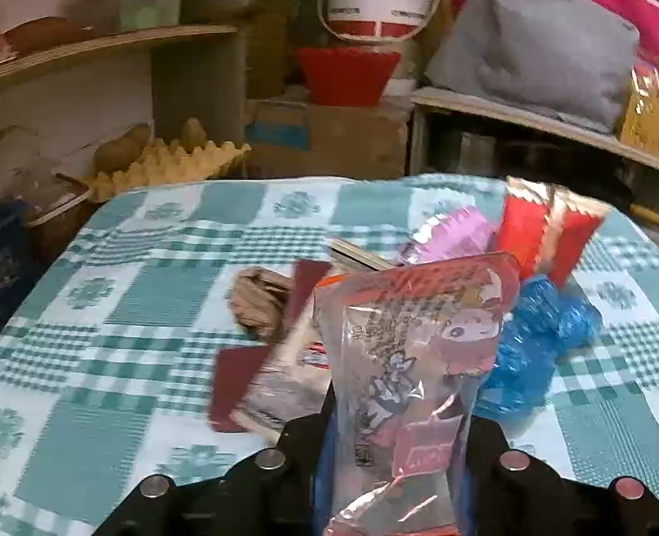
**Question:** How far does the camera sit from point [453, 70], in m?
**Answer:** 0.863 metres

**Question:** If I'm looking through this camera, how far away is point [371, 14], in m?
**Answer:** 0.805 metres

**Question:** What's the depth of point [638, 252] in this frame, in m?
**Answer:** 0.345 metres

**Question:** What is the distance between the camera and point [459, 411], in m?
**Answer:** 0.082 metres

